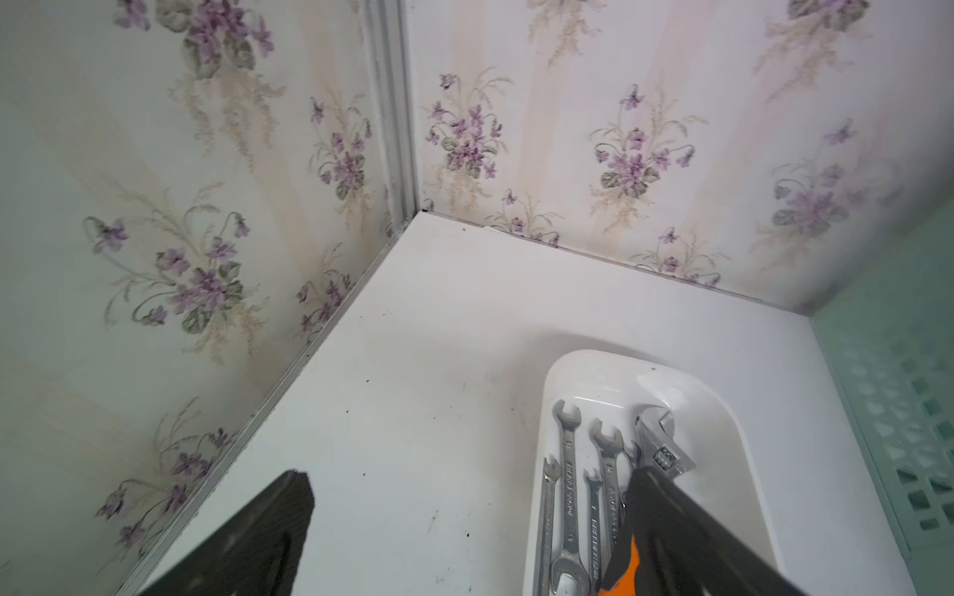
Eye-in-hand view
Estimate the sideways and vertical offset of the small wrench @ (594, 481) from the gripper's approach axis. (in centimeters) It's 11.2 cm right and 19.5 cm down in the gripper's frame.
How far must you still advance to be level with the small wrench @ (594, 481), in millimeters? Roughly 139 mm ahead of the tips.
